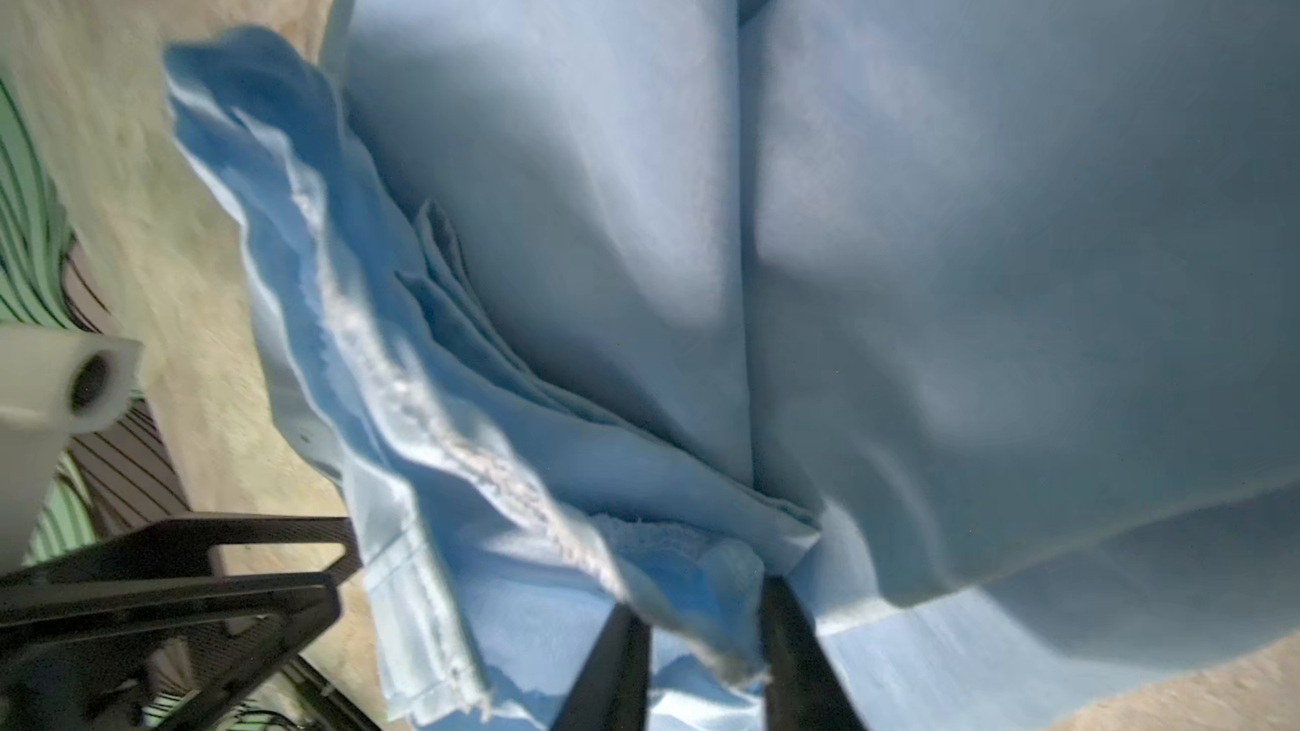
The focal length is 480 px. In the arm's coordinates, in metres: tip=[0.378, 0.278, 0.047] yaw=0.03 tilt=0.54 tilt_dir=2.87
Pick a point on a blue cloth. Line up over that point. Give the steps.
Blue cloth: pixel (905, 199)
Going straight down, the gripper lands at: (761, 503)
Offset right in the image ≈ 0.025 m
Offset up in the image ≈ 0.071 m
Image right, in the arm's axes = (cos(yaw), sin(yaw)) = (cos(0.03), sin(0.03)) = (1.000, 0.030)
Image up, in the arm's axes = (-sin(yaw), cos(yaw)) = (-0.030, 1.000)
Move = offset right × image right + offset up × image up = 0.025 × (1.000, 0.030) + 0.071 × (-0.030, 1.000) = (0.023, 0.072) m
Target = tip + move = (0.378, 0.278) + (0.023, 0.072) = (0.401, 0.350) m
Length of the move = √(0.023² + 0.072²) = 0.076 m
Lined up before the move (within 0.02 m)? 0.076 ≥ 0.02, so no
